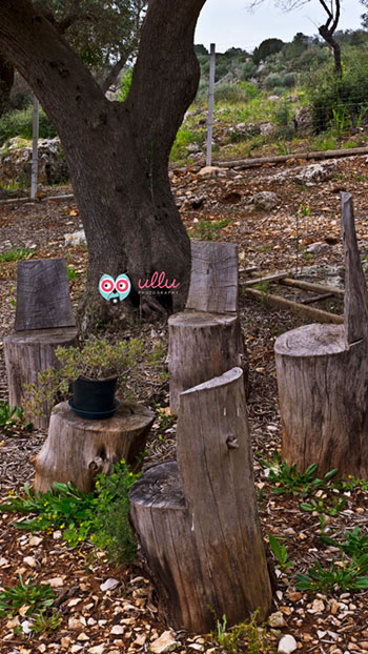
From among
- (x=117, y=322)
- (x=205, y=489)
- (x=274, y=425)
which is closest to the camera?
(x=205, y=489)

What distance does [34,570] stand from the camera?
2.61 meters

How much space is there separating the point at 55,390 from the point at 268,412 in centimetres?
130

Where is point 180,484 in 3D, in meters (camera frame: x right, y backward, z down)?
(-0.01, -2.24, 0.55)

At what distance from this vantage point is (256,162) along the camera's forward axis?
10.5 m

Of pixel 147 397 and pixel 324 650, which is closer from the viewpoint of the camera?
pixel 324 650

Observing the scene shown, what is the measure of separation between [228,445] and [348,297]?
1.31 m

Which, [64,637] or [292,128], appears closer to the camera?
[64,637]

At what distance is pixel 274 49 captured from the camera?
30266 mm

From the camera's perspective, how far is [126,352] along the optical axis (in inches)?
126

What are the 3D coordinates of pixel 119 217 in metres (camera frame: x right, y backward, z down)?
(-0.51, -5.01, -0.86)

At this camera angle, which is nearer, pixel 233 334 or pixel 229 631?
pixel 229 631

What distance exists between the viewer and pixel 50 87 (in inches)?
193

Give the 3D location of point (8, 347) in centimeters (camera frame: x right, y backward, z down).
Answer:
(-105, -384, 12)

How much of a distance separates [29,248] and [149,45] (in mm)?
3644

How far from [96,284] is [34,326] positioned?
114 centimetres

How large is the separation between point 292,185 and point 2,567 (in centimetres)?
726

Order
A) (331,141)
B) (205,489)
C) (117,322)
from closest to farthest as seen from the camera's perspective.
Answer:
(205,489) < (117,322) < (331,141)

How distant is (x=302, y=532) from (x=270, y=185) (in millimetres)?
6999

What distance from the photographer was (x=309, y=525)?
278 centimetres

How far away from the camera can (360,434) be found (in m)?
3.05

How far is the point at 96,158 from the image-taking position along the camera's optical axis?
4.93 metres

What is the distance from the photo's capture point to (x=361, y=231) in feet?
22.9
